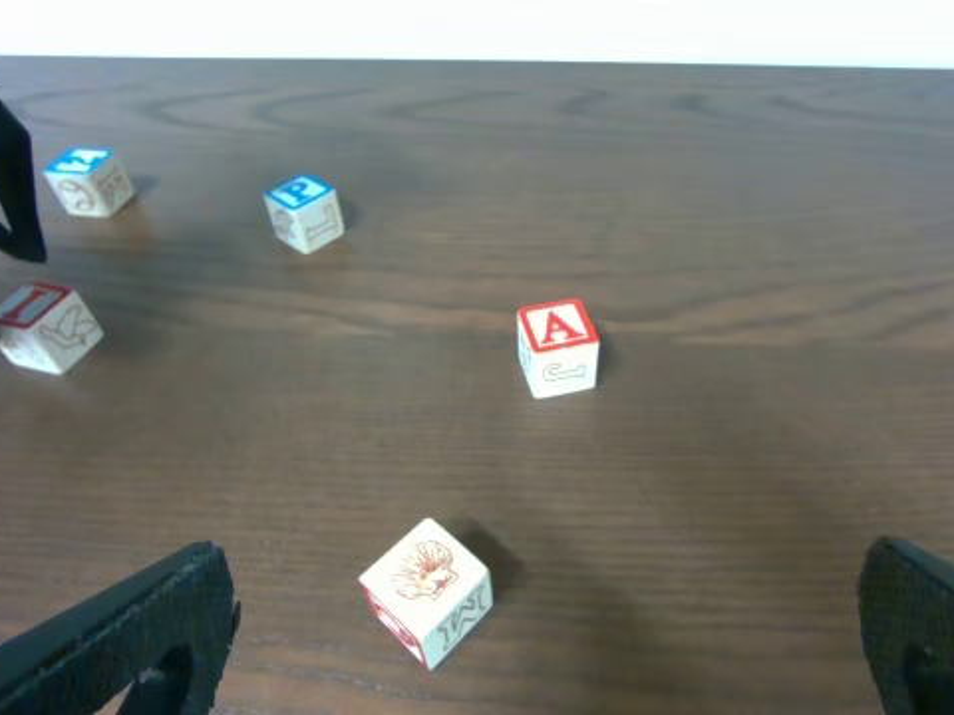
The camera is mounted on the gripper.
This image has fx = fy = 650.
(1) A hand reaching in from which edge of the photo is less likely to knock the cube @ (40, 318), right or left?
Solution: right
(2) If the cube @ (40, 318) should be pushed away from the block @ (430, 594), do the fingers go on its right or left side in the camera image?
Solution: right
